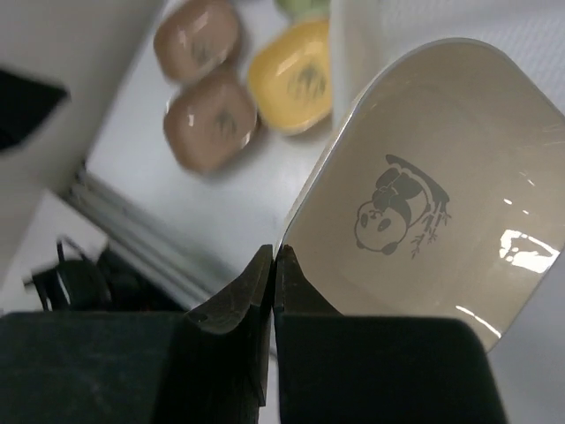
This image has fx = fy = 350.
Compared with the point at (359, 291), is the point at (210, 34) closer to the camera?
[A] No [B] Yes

A

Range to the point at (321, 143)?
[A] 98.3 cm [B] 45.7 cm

B

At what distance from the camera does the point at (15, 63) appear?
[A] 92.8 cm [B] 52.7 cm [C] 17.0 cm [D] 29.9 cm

B

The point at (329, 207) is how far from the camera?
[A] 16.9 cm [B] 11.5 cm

A

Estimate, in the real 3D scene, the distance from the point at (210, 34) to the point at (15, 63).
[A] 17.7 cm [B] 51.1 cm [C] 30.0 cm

C

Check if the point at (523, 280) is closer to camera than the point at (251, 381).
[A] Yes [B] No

B

